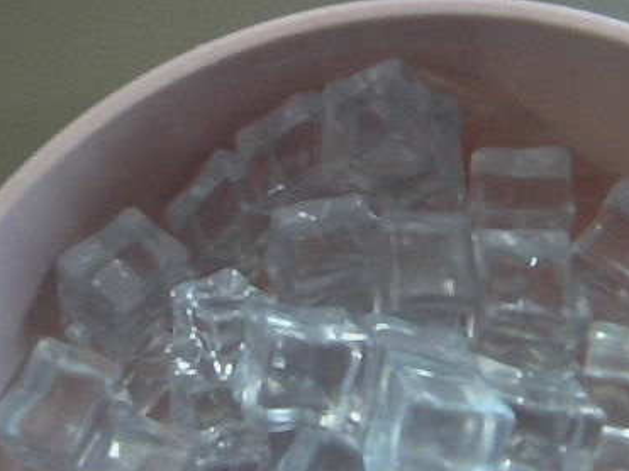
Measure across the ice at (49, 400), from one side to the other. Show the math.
True size ≈ 2.2 cm
Edge pixels: (16, 381), (97, 430)
Size in pixels = √((97 - 16)² + (430 - 381)²) = 95 px
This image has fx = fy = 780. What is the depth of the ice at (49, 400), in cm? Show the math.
Distance = focal length · true size / size in pixels = 780 · 2.2 / 95 = 18.1 cm
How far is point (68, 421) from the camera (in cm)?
17.8
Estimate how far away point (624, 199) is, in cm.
17.9
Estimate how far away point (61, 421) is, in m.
0.177
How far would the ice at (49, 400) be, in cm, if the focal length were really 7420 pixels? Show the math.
Distance = focal length · true size / size in pixels = 7420 · 2.2 / 95 = 171.8 cm
